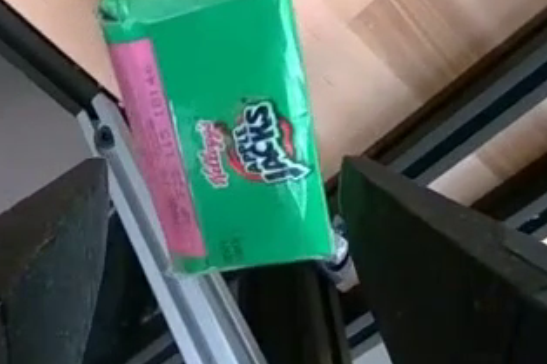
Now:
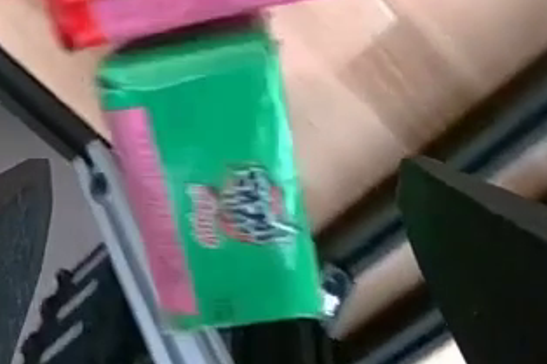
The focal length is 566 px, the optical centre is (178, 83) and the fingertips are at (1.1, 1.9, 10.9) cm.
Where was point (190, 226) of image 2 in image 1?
[199, 164]
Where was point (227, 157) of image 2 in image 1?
[236, 91]
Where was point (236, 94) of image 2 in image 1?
[244, 24]
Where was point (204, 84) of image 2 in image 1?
[211, 14]
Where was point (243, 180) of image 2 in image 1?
[252, 115]
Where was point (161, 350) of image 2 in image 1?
[165, 295]
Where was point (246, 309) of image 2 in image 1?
[255, 250]
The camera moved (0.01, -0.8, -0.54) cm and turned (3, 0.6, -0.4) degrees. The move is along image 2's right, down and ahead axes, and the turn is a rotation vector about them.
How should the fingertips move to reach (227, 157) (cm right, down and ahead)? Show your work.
Same point in image 1: (236, 91)
Lens distortion: small
Without the rotation = (236, 91) rotated by (-3, -0.6, 0.4) degrees = (230, 121)
Disparity in y = 121 - 157 = -36 px
Pixels from centre = 121 - 83 = 38 px
Depth = (focal length * move down - pixels from centre * move ahead) / disparity = (566 * (-0.8) - 38 * (-0.54)) / (-36) = (-452.8 - (-20.52)) / (-36) = -432.28 / (-36) = 12.0 cm
Right of the camera = (x - centre x) * depth / focal length = (227 - 178) * 12.0 / 566 = 1.0 cm
Down from the camera = (y - centre y) * depth / focal length = (157 - 83) * 12.0 / 566 = 1.6 cm
From the fingertips = (right, down, depth) - fingertips = (1.0, 1.6, 12.0) - (1.1, 1.9, 10.9) = (-0.1, -0.3, 1.1) cm
If I closed now, would that point be between the fingertips? maybe
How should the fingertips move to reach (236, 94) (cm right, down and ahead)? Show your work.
Same point in image 1: (244, 24)
Lens distortion: small
Without the rotation = (244, 24) rotated by (-3, -0.6, 0.4) degrees = (238, 54)
Disparity in y = 54 - 94 = -40 px
Pixels from centre = 54 - 83 = -29 px
Depth = (focal length * move down - pixels from centre * move ahead) / disparity = (566 * (-0.8) - (-29) * (-0.54)) / (-40) = (-452.8 - 15.66) / (-40) = -468.46 / (-40) = 11.7 cm
Right of the camera = (x - centre x) * depth / focal length = (236 - 178) * 11.7 / 566 = 1.2 cm
Down from the camera = (y - centre y) * depth / focal length = (94 - 83) * 11.7 / 566 = 0.2 cm
From the fingertips = (right, down, depth) - fingertips = (1.2, 0.2, 11.7) - (1.1, 1.9, 10.9) = (0.1, -1.7, 0.8) cm
If I closed now, would that point be between the fingertips? maybe
